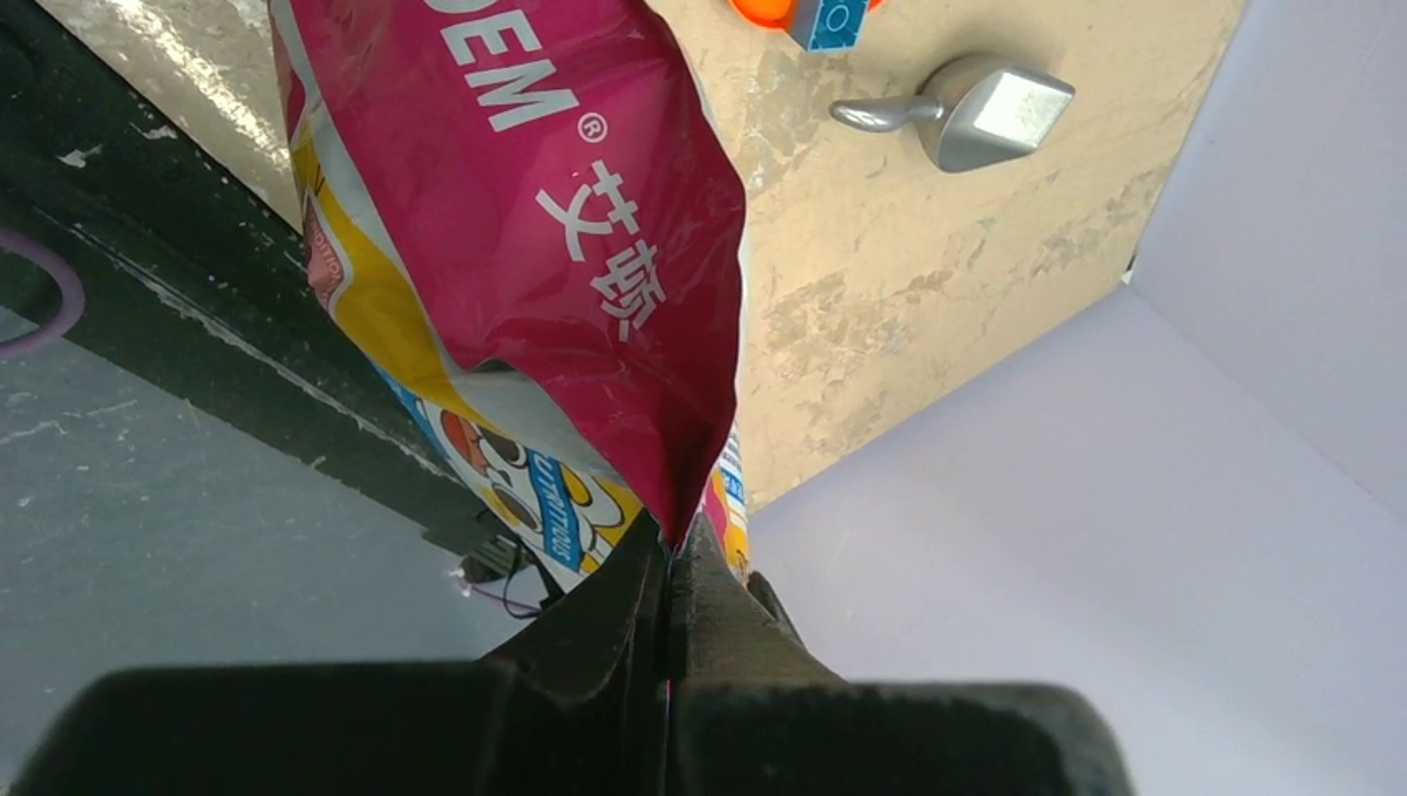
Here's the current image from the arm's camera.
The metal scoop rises 1.8 in from the work surface.
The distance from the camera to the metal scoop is 19.4 in.
